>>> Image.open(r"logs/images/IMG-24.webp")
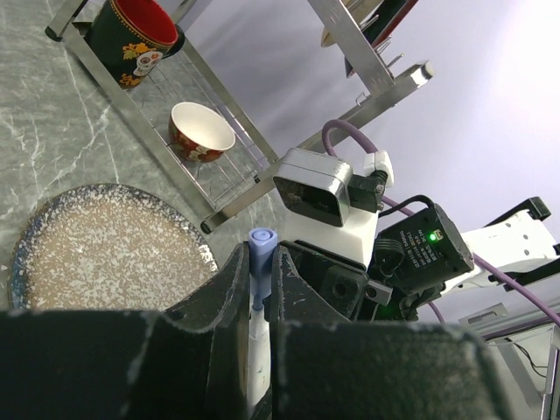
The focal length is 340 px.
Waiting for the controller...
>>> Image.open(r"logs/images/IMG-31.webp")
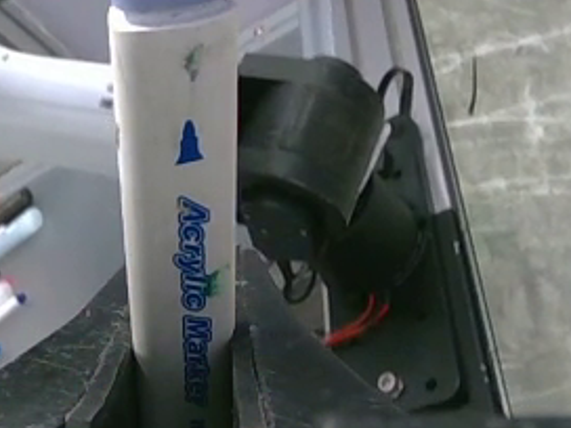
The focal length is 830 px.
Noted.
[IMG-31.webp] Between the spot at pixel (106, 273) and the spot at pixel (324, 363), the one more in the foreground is the spot at pixel (324, 363).
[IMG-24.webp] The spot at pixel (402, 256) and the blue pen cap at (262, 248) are 16 cm apart.
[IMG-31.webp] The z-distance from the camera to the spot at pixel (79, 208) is 72 cm.
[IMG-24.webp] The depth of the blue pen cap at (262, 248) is 13 cm.
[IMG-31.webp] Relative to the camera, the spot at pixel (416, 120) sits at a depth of 54 cm.
